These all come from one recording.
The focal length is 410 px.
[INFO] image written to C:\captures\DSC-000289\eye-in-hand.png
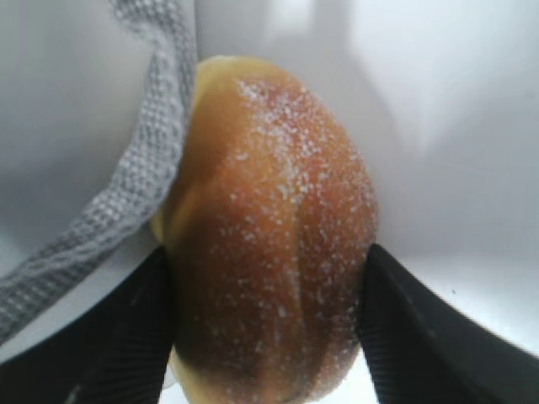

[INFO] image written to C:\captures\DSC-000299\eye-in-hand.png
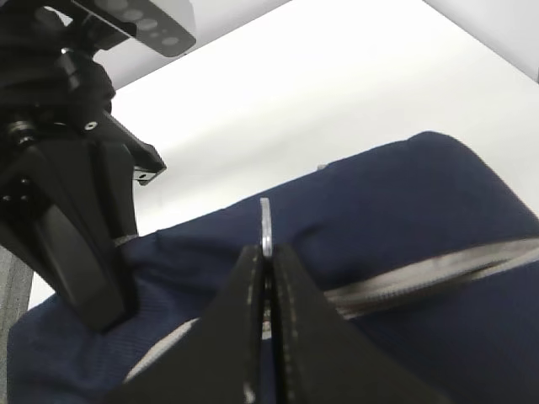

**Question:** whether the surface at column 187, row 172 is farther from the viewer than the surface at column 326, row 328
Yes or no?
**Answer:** Yes.

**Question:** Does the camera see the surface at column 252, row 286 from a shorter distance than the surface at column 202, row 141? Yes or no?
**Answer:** Yes.

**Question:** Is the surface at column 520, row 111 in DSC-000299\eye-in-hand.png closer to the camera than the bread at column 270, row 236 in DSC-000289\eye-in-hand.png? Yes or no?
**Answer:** No.

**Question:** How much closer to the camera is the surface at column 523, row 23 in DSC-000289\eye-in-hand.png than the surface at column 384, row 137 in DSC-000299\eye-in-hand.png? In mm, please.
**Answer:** 363 mm.

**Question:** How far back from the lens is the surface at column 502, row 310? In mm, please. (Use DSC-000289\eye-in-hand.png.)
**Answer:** 116 mm.

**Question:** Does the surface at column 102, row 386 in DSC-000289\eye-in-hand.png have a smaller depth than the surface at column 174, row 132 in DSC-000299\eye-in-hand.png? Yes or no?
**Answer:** Yes.

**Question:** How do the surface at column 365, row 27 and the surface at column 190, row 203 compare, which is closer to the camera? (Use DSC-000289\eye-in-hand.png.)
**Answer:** The surface at column 190, row 203.

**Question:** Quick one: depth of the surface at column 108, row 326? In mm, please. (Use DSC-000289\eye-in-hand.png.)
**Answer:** 78 mm.

